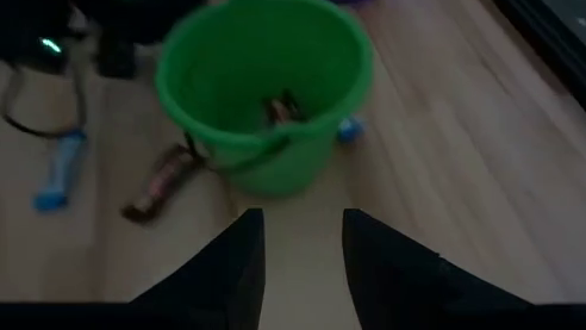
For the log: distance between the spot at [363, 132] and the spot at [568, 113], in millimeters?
approximately 219 mm

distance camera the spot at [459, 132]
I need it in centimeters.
approximately 41.6 cm

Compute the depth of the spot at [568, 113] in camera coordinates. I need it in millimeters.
approximately 426 mm

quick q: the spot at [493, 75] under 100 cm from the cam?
yep

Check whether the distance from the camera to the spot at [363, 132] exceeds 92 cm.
nope

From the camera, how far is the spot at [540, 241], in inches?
approximately 13.9 in

